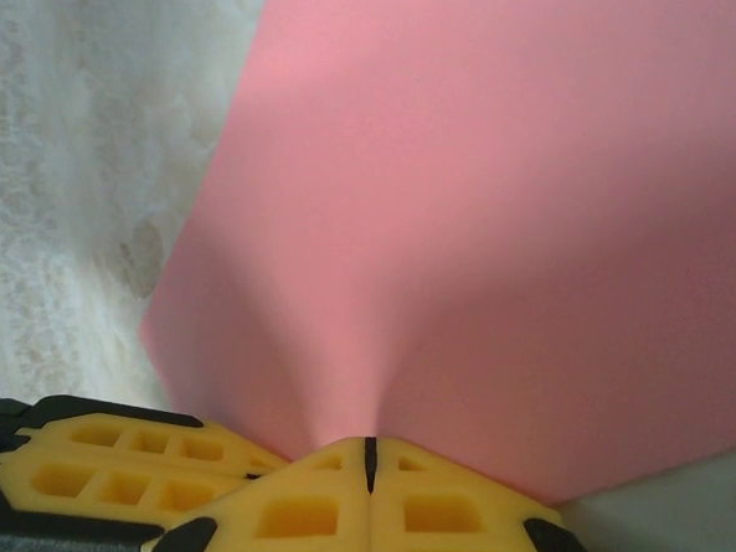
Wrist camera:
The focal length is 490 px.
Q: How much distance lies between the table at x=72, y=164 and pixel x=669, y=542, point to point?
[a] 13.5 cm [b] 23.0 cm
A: b
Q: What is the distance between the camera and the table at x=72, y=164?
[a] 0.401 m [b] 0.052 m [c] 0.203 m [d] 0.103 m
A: c
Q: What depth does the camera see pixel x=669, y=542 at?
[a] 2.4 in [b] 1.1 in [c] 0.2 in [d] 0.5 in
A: a
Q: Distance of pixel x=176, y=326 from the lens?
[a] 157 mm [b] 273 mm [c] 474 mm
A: a
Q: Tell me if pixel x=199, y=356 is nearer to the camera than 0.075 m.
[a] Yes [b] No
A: b
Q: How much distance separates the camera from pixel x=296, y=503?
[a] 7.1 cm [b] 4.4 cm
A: a
